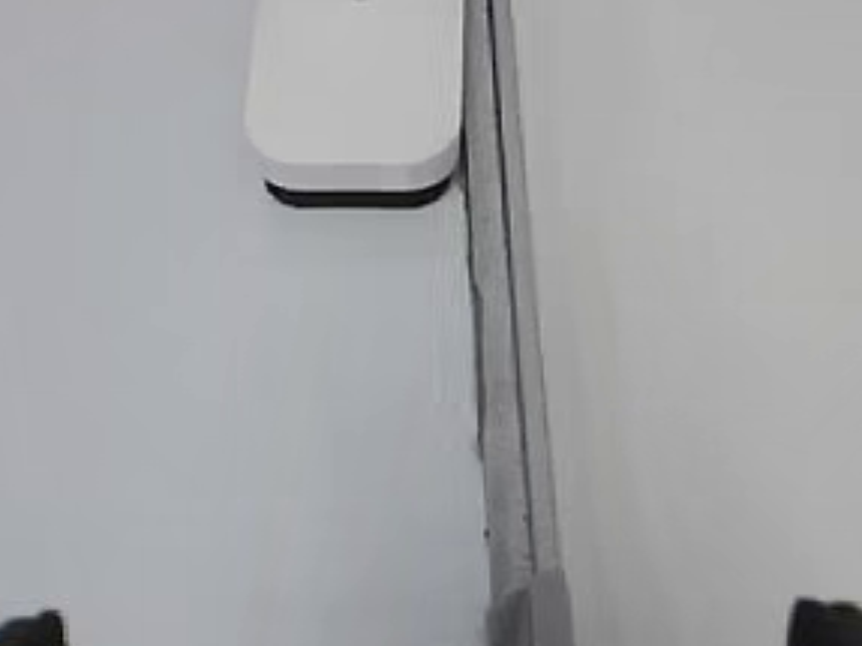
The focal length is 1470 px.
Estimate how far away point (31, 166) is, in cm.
43.5
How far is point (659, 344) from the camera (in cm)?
39.9
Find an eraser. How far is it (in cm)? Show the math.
Position in the image: (358, 34)
Edge pixels: (253, 16), (464, 24)
Size in the image = sqrt((464 - 253)^2 + (24 - 16)^2) = 211 px
True size ≈ 6.3 cm
Depth = focal length * true size / size in the image = 1470 * 6.3 / 211 = 43.9 cm
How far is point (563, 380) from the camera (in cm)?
39.3
